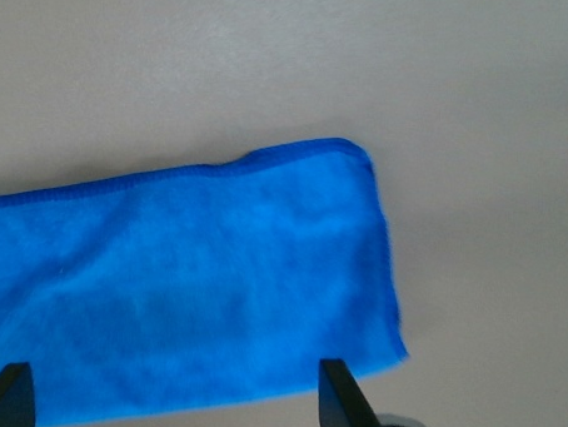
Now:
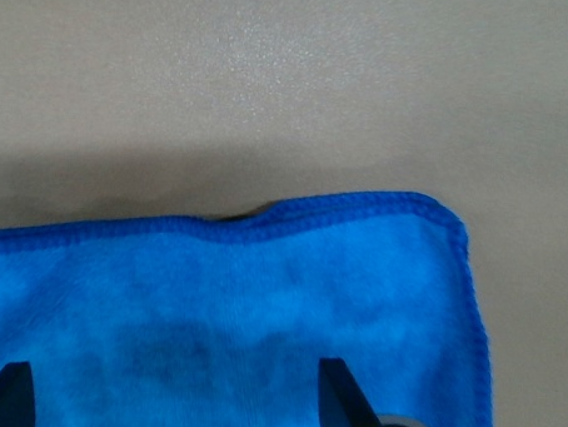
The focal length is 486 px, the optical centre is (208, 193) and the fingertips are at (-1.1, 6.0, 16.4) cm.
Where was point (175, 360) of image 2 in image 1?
[198, 256]
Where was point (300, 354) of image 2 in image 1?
[277, 246]
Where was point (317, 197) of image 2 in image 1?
[277, 146]
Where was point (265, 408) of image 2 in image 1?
[257, 281]
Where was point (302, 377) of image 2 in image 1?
[279, 260]
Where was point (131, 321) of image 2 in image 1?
[169, 233]
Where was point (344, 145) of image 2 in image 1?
[292, 112]
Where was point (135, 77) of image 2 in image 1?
[159, 80]
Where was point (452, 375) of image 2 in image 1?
[369, 248]
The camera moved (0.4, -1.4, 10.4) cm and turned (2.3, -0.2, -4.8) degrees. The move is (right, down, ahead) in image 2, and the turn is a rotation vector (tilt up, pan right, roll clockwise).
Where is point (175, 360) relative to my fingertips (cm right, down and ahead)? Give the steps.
In image 1: (198, 256)
Lens distortion: small
Corrected for the turn = (198, 256) rotated by (-2.3, 0.2, 4.8) degrees = (194, 275)
Disparity in y = 275 − 360 = -85 px
Pixels from centre = 275 − 193 = 82 px
Depth = (focal length × move down − pixels from centre × move ahead) ÷ disparity = (486 × (-1.4) − 82 × 10.4) ÷ (-85) = (-680.4 − 852.8) ÷ (-85) = -1533.2 ÷ (-85) = 18.0 cm
Right of the camera = (x − centre x) × depth ÷ focal length = (175 − 208) × 18.0 ÷ 486 = -1.2 cm
Down from the camera = (y − centre y) × depth ÷ focal length = (360 − 193) × 18.0 ÷ 486 = 6.2 cm
Offset = (right, down, depth) − fingertips = (-1.2, 6.2, 18.0) − (-1.1, 6.0, 16.4) = (-0.1, 0.2, 1.6) cm
Is that point where the fingertips would close? no
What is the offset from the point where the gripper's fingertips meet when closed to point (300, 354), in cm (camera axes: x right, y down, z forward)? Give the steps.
In image 1: (277, 246)
Lens distortion: small
Corrected for the turn = (277, 246) rotated by (-2.3, 0.2, 4.8) degrees = (274, 272)
Disparity in y = 272 − 354 = -82 px
Pixels from centre = 272 − 193 = 79 px
Depth = (focal length × move down − pixels from centre × move ahead) ÷ disparity = (486 × (-1.4) − 79 × 10.4) ÷ (-82) = (-680.4 − 821.6) ÷ (-82) = -1502 ÷ (-82) = 18.3 cm
Right of the camera = (x − centre x) × depth ÷ focal length = (300 − 208) × 18.3 ÷ 486 = 3.5 cm
Down from the camera = (y − centre y) × depth ÷ focal length = (354 − 193) × 18.3 ÷ 486 = 6.1 cm
Offset = (right, down, depth) − fingertips = (3.5, 6.1, 18.3) − (-1.1, 6.0, 16.4) = (4.6, 0.1, 1.9) cm
Is that point where the fingertips would close? no
